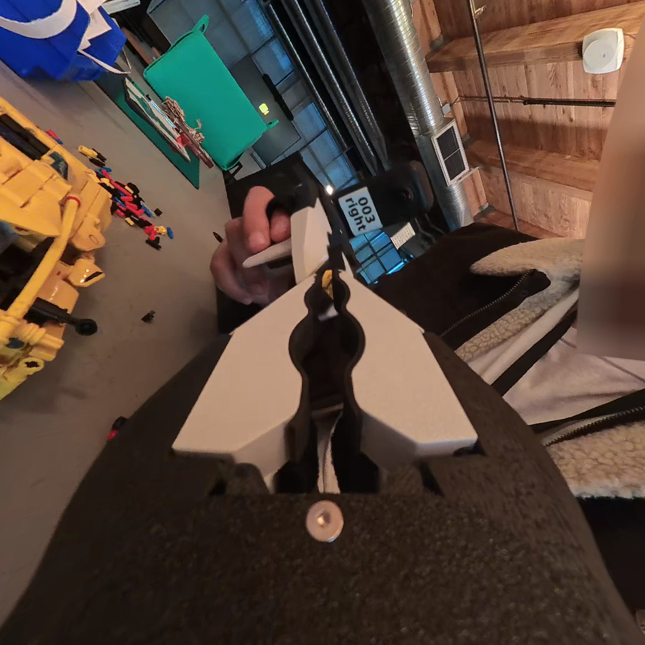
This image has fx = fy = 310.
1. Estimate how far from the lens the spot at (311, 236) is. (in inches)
6.8
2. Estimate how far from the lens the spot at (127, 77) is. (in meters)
0.815
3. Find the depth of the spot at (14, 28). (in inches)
11.1
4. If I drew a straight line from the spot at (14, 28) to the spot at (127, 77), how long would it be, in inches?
27.6
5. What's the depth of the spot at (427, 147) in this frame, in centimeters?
367.3
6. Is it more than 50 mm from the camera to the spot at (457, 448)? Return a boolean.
true
